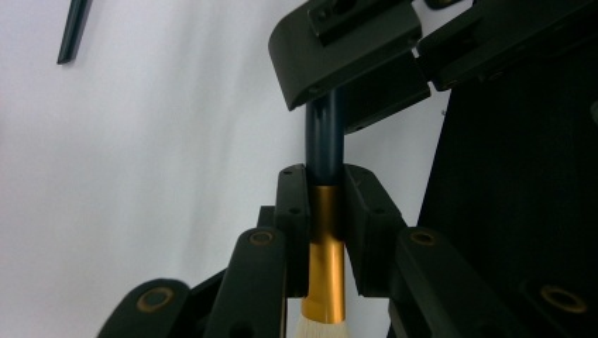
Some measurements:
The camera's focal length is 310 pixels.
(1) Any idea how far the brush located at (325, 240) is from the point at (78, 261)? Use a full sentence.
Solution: The segment joining the brush located at (325, 240) and the point at (78, 261) has a length of 0.156 m.
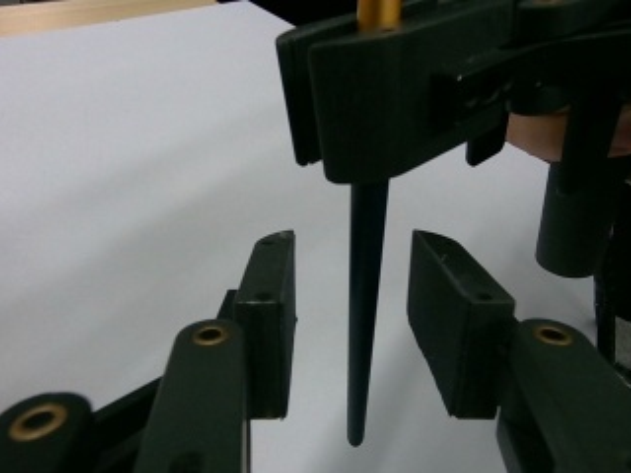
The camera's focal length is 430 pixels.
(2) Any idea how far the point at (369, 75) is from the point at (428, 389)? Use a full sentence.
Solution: The segment joining the point at (369, 75) and the point at (428, 389) has a length of 0.203 m.
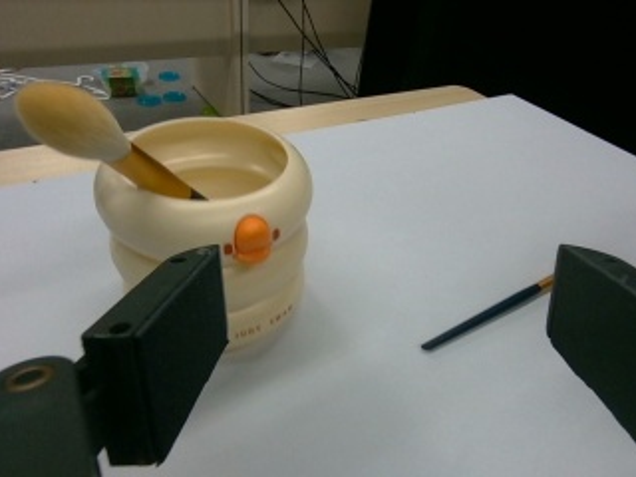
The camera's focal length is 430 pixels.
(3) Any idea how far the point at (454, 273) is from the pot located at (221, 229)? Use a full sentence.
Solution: The segment joining the point at (454, 273) and the pot located at (221, 229) has a length of 0.193 m.
